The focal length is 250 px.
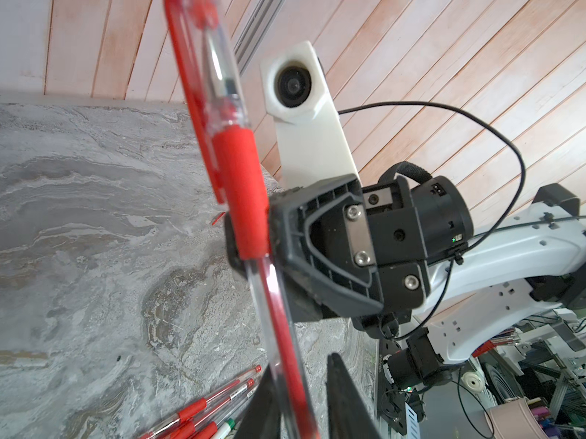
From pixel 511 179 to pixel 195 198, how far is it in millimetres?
741

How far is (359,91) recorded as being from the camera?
62.1 centimetres

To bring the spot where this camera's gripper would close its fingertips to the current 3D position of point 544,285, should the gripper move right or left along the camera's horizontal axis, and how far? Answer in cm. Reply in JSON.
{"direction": "right", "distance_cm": 30.9}

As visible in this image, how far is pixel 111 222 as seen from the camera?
33.1cm

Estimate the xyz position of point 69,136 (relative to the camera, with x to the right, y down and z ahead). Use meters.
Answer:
(-0.315, -0.110, 0.368)

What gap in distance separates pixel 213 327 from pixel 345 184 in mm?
295

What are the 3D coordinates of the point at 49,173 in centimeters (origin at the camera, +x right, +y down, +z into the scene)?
(-29.8, -5.2, 32.0)

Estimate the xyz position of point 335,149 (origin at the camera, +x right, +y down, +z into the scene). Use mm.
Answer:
(23, -35, 132)

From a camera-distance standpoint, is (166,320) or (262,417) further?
(166,320)

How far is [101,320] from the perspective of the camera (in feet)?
0.862

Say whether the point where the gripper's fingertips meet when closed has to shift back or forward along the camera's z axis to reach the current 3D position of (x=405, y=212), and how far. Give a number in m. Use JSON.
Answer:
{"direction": "forward", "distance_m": 0.033}

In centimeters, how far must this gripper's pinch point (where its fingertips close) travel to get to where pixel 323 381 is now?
35.7

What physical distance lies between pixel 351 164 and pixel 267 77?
0.060 m

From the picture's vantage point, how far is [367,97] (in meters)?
0.620

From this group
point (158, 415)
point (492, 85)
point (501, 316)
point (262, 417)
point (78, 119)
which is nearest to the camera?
point (262, 417)

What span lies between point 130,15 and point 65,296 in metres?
0.422

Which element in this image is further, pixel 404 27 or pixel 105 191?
pixel 404 27

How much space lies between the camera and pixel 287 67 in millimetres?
127

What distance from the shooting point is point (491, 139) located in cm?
57.7

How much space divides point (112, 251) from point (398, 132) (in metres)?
0.636

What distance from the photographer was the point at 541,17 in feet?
1.584

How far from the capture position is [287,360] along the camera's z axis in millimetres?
70

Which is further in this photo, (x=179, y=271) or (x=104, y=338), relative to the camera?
(x=179, y=271)

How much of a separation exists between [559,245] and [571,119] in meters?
0.502

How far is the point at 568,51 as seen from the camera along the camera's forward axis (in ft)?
1.595

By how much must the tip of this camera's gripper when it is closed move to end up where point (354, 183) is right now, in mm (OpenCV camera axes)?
(26, -69, 28)

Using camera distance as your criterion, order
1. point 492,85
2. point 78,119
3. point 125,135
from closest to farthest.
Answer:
point 78,119 < point 125,135 < point 492,85
